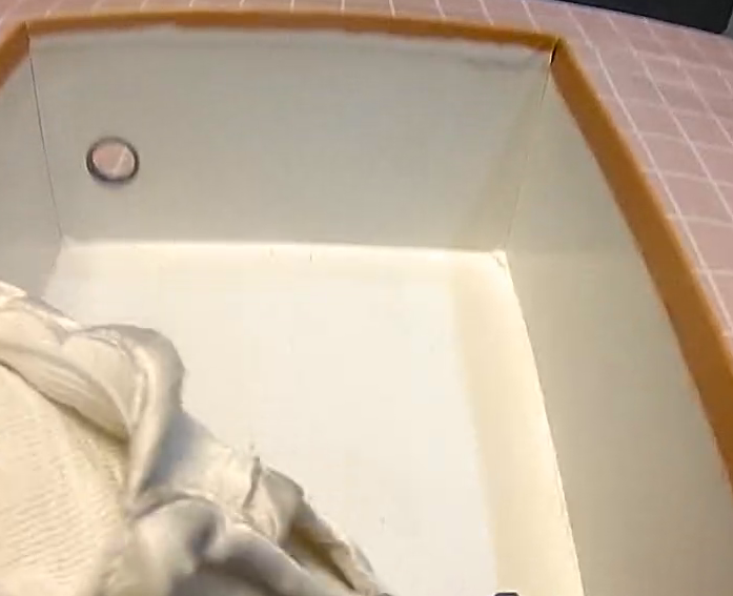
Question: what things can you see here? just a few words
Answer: an open box, some bunched-up fabric, a tiled surface

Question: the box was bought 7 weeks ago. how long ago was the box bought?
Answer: it was bought 7 weeks ago.

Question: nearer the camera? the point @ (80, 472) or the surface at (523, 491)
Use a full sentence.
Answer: Looking at the point @ (80, 472) and the surface at (523, 491), the camera sits closer to the point @ (80, 472).

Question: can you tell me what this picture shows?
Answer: a crumpled off-white piece of fabric at the lower left of an open white box with an orange-brown rim, sitting on a pinkish surface with a grid of pale lines.

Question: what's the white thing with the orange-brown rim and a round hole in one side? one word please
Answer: box

